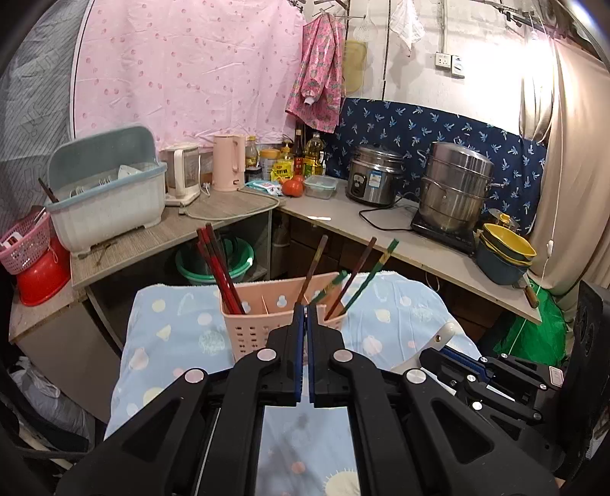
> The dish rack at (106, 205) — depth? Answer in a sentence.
From the viewpoint of this photo, the dish rack at (106, 205) is 450 mm away.
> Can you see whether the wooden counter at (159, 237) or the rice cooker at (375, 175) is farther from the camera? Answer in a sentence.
Looking at the wooden counter at (159, 237) and the rice cooker at (375, 175), the one further back is the rice cooker.
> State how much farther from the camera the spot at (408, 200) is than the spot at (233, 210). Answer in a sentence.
The offset in depth of the spot at (408, 200) relative to the spot at (233, 210) is 426 mm.
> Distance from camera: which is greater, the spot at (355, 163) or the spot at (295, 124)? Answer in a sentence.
Comparing how far the spot at (355, 163) and the spot at (295, 124) are from the camera, the farther is the spot at (295, 124).
